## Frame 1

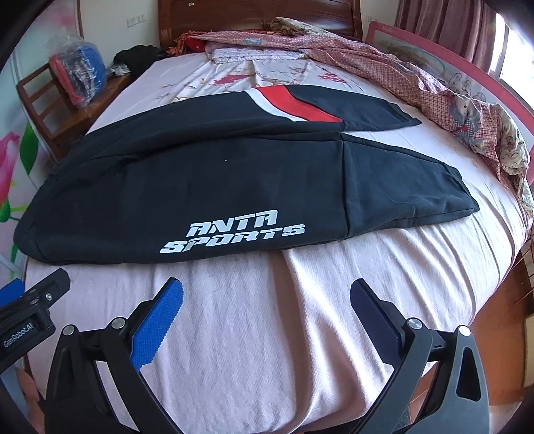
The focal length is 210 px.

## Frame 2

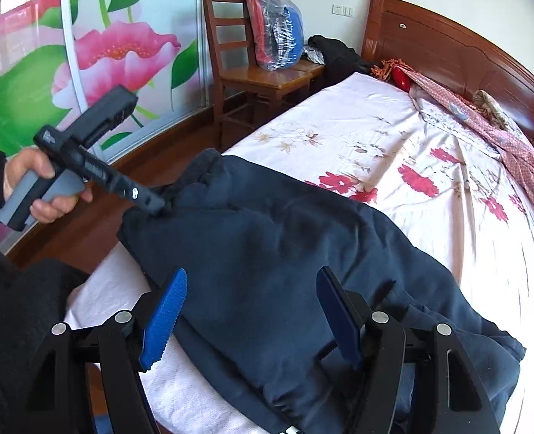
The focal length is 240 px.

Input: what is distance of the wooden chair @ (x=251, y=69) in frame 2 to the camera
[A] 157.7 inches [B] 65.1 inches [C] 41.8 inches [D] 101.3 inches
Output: [C] 41.8 inches
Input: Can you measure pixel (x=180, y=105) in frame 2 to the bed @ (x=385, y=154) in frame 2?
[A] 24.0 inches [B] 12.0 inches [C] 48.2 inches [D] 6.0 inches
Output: [C] 48.2 inches
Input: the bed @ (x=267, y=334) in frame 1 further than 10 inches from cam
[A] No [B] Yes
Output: [A] No
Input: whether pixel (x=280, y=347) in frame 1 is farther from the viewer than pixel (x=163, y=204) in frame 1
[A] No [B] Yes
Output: [A] No
